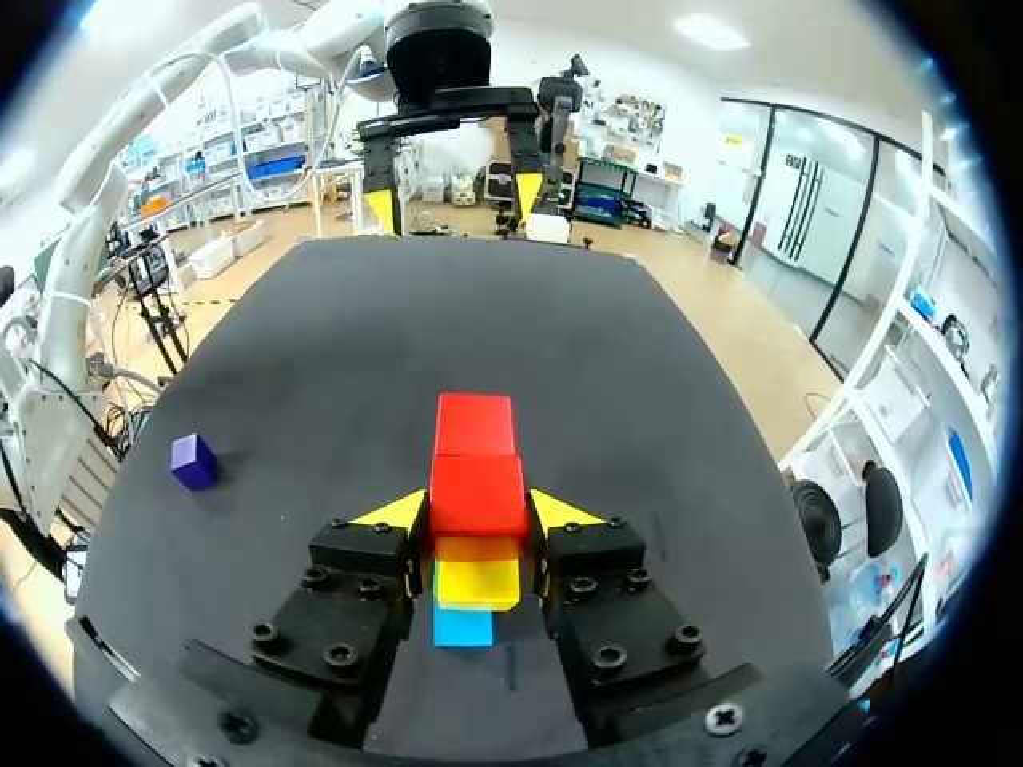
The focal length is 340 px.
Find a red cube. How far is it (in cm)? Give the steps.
Position in the image: (477, 491)
Edges: (430, 497), (525, 497)
Size in pixels = 525 − 430 = 95 px
Physical size ≈ 2.8 cm
Distance = focal length × physical size ÷ size in pixels = 340 × 2.8 ÷ 95 = 10.0 cm
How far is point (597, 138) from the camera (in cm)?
327.9
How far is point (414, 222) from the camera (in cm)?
291.6
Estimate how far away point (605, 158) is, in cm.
341.7
